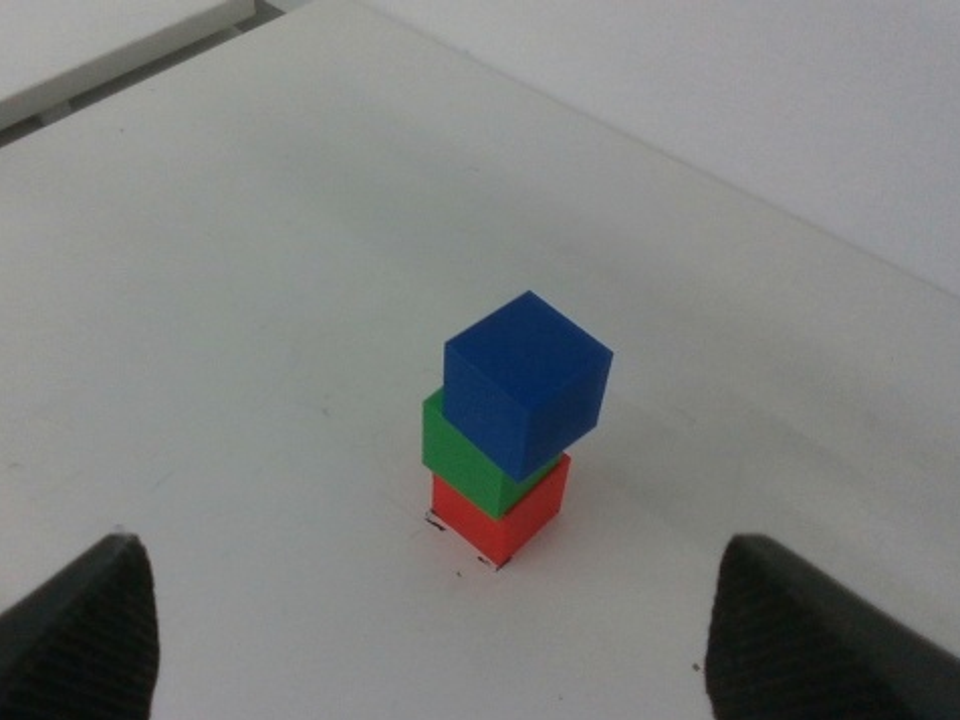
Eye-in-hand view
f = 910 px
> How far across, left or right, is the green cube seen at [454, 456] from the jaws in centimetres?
2.7cm to the right
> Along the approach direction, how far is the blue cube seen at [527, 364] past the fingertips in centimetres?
25.6cm
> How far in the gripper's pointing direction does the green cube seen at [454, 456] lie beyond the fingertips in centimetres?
29.4cm
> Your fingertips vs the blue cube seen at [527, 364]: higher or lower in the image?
lower
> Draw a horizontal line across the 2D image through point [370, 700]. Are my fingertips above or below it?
above
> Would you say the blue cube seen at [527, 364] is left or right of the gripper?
right
